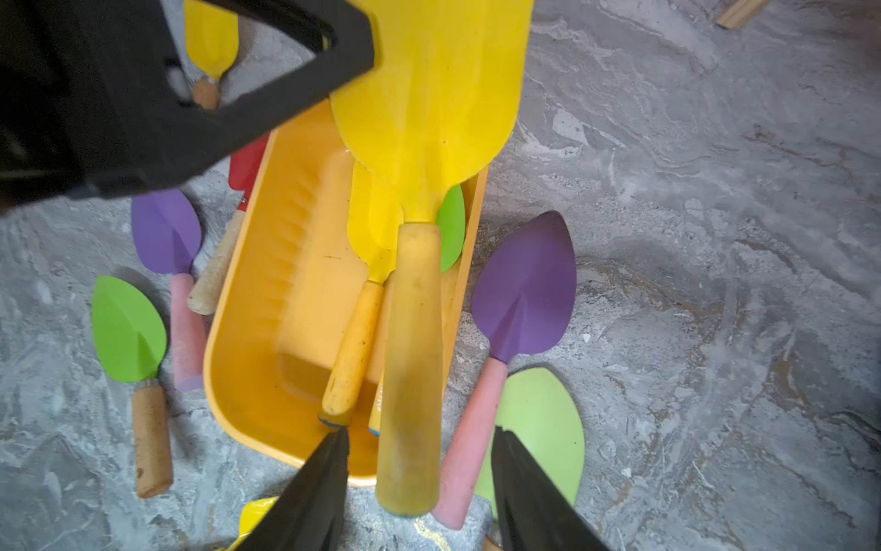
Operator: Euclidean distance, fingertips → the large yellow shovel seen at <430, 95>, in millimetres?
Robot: 116 millimetres
